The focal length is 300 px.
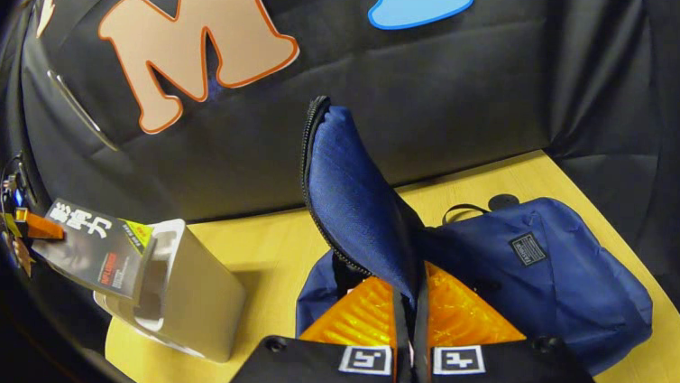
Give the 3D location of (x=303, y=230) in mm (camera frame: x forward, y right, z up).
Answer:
(591, -78, -92)

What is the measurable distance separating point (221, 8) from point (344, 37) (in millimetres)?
199

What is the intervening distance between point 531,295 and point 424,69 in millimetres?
356

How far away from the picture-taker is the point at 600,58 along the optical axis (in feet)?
0.897

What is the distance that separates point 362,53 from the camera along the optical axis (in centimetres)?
35.3

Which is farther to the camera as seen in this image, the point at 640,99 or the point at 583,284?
the point at 640,99

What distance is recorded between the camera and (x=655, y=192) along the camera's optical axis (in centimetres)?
31.9

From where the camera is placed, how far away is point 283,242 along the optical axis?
58.1 centimetres

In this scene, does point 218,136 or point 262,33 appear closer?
point 262,33

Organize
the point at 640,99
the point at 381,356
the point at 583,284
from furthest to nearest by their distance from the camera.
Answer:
the point at 640,99, the point at 583,284, the point at 381,356

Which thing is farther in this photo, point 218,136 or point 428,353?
point 218,136

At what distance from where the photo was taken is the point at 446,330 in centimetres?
9.1

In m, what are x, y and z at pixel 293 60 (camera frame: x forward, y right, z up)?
(0.370, -0.076, 0.205)

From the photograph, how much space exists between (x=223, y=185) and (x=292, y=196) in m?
0.157

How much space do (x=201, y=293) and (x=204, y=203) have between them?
0.319 meters

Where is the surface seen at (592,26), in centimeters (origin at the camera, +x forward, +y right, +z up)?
(24.2, 37.7, 28.3)

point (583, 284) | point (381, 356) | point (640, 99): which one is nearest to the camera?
point (381, 356)

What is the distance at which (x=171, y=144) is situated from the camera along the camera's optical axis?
51.4 cm

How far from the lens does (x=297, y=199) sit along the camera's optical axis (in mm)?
598

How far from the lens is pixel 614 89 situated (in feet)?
0.971

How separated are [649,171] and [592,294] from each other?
41.7 cm

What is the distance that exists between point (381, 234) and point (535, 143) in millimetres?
476

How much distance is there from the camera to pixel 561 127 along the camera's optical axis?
0.394 metres
